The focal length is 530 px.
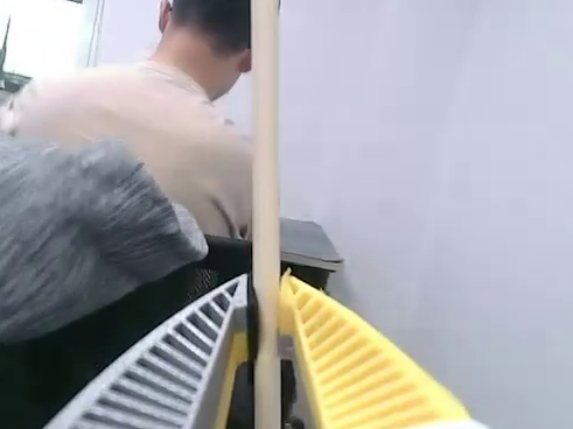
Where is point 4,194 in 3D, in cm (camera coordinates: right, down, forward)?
(-19.5, -1.4, 36.9)

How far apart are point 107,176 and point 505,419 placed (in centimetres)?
102.9

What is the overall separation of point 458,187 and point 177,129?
0.925 m

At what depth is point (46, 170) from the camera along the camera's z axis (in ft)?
1.224

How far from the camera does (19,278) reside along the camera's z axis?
379mm

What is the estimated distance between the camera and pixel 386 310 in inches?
65.77

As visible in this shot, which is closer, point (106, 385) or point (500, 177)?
point (106, 385)

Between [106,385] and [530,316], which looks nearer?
[106,385]

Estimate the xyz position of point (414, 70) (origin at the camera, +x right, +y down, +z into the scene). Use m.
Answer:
(0.414, -0.465, 1.689)

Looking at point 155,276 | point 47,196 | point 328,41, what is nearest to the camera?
point 47,196

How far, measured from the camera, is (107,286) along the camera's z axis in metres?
0.429

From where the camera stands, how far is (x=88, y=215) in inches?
14.94

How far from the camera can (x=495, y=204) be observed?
125.1 cm

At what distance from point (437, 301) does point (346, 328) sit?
1386 millimetres

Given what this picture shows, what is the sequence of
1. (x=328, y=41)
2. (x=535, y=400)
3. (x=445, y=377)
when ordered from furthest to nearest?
(x=328, y=41), (x=445, y=377), (x=535, y=400)

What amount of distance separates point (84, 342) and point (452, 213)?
108.9 cm

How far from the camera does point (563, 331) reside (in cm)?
99.3

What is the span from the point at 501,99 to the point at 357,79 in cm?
70.2

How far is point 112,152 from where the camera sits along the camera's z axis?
38.7cm

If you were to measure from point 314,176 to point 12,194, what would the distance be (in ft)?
5.278

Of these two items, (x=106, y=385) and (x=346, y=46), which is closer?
(x=106, y=385)

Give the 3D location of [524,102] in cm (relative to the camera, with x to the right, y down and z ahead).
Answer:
(54.9, -26.0, 121.2)

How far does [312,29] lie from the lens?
1.894m
